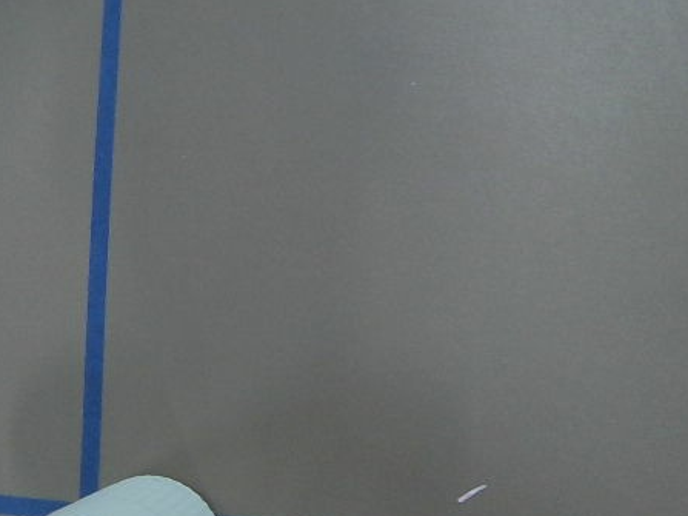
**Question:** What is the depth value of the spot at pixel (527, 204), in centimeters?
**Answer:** Around 34.3 centimeters

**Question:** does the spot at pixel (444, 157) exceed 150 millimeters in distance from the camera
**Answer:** Yep

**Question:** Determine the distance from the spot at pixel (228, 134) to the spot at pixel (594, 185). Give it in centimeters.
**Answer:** Around 17.7 centimeters

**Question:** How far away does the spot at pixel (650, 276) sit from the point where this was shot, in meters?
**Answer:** Around 0.336 meters

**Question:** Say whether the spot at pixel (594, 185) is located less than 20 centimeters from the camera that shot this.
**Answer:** Nope

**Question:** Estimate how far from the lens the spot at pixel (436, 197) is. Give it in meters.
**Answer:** Around 0.347 meters

